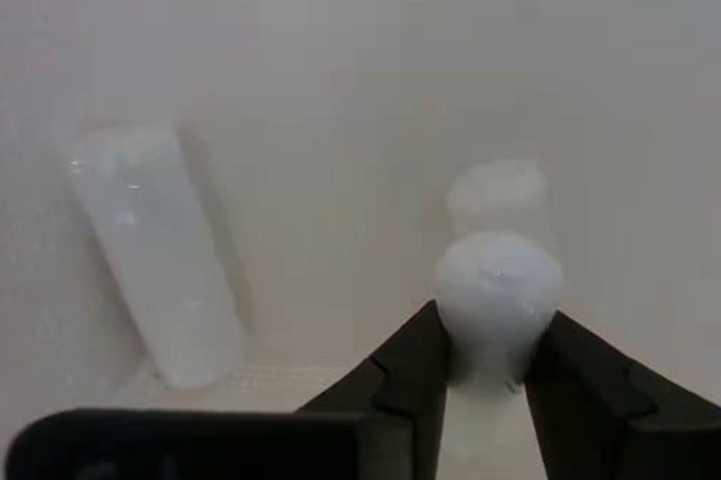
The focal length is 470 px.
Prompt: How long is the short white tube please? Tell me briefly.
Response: I'd guess 0.075 m.

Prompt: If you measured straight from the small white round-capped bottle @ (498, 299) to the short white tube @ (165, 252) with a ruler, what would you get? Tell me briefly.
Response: roughly 0.088 m

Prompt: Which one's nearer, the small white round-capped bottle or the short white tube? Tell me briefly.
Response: That would be the small white round-capped bottle.

